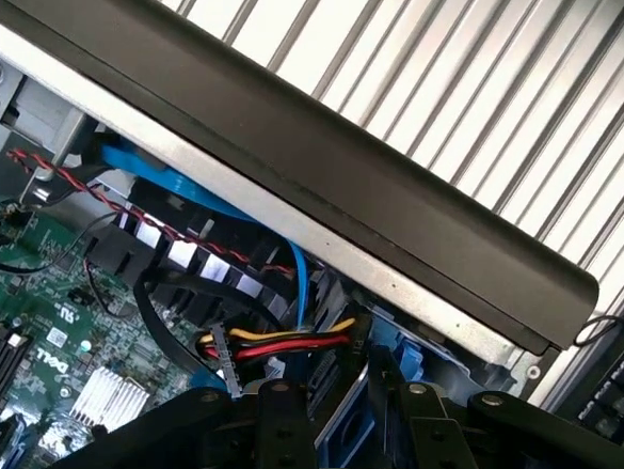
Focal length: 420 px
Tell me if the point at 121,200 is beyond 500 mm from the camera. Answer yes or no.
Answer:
no
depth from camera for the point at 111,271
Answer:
Roughly 233 mm from the viewpoint.
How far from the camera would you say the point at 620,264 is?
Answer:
I'd say 324 mm.
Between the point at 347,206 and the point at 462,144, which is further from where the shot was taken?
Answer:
It would be the point at 462,144.
